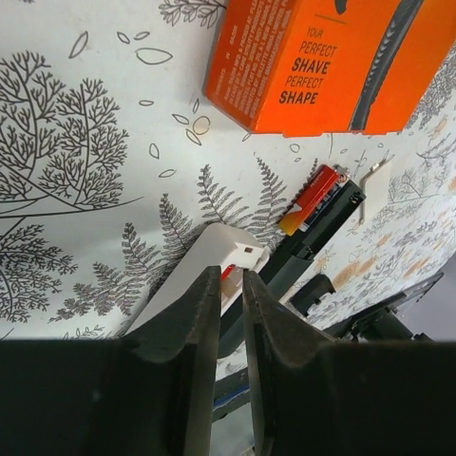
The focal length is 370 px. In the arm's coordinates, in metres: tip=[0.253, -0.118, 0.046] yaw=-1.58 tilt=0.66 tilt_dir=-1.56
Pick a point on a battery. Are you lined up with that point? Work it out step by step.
Battery: at (328, 176)
Going straight down, the gripper lands at: (187, 228)
Gap right in the picture ≈ 0.082 m
Gap up in the picture ≈ -0.007 m, ignoring height (the point only appears above the landing spot because of the viewpoint)
Picture right, in the arm's axes = (cos(yaw), sin(yaw)) = (cos(-1.58), sin(-1.58)) = (-0.009, -1.000)
Picture up, in the arm's axes = (-sin(yaw), cos(yaw)) = (1.000, -0.009)
Move = gap right × picture right + gap up × picture up = 0.082 × (-0.009, -1.000) + (-0.007) × (1.000, -0.009) = (-0.008, -0.082) m
Target = tip + move = (0.253, -0.118) + (-0.008, -0.082) = (0.245, -0.200) m
Distance to move = √((-0.008)² + (-0.082)²) = 0.082 m
Lined up (within 0.02 m)? 0.082 ≥ 0.02, so no
